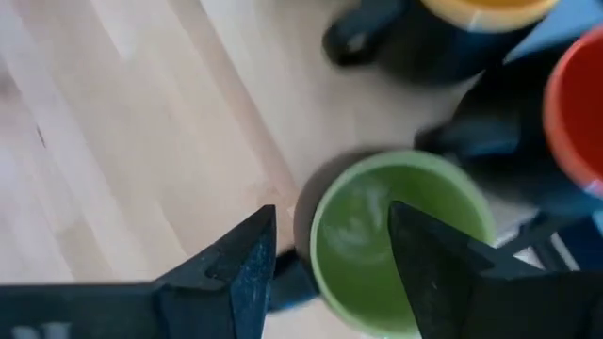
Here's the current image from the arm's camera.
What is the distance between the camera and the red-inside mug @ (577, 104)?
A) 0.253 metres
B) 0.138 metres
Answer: B
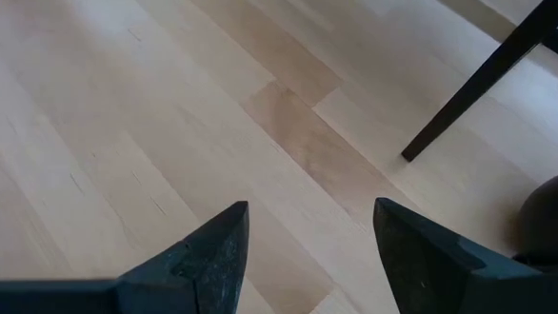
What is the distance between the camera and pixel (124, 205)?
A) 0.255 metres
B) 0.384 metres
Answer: A
